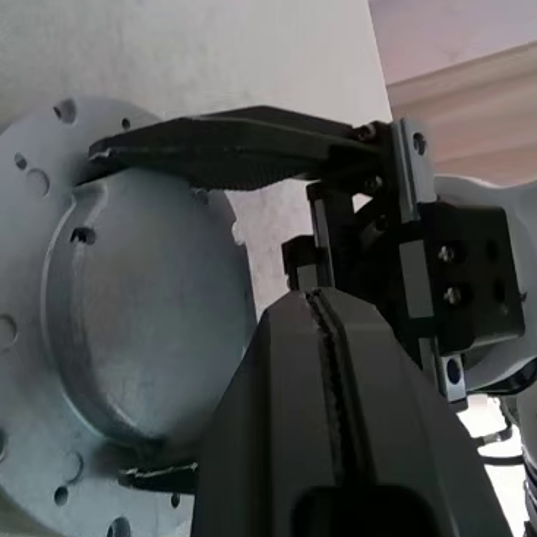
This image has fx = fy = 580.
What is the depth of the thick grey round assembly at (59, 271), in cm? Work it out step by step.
Real span ≈ 8.8 cm
Opposite edges: (59, 104), (59, 536)
Apparent span = 536 − 104 = 432 px
Distance from the camera = focal length × real span / apparent span = 580 × 8.8 / 432 = 11.8 cm
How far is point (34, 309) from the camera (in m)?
0.110
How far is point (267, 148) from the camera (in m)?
0.135
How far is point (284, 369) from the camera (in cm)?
7.0
